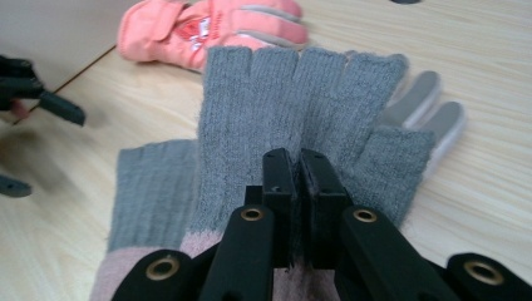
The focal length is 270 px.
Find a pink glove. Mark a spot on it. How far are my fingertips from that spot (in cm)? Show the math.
Where the fingertips would meet: pixel (287, 166), depth ≈ 11.2 cm
Pink glove: pixel (171, 29), depth ≈ 30.1 cm
Forward = object depth − fingertip depth = 30.1 − 11.2 = 18.9 cm
Right of the fingertips ≈ -11.3 cm
Down from the fingertips ≈ -14.0 cm
Total distance = √(forward² + right² + down²) = √(18.9² + (-11.3)² + (-14.0)²) = 26.1 cm
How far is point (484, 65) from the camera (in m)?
0.25
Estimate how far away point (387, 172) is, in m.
0.10
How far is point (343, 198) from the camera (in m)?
0.07
